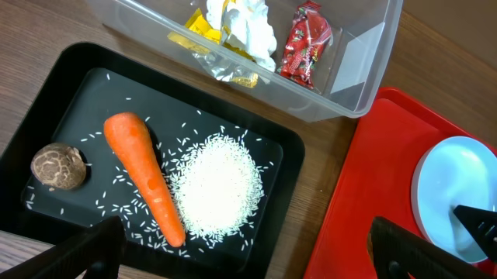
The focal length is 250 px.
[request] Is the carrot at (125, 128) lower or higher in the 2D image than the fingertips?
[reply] Higher
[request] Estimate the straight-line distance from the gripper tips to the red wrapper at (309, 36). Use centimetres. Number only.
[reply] 29.3
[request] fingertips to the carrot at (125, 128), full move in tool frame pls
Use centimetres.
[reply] 11.9 to the left, 2.5 down, 15.3 forward
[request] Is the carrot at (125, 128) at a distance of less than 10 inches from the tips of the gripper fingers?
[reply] Yes
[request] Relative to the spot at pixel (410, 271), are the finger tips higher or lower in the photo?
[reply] Higher
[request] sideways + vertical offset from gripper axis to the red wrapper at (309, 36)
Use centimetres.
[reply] 7.8 to the right, 5.1 up
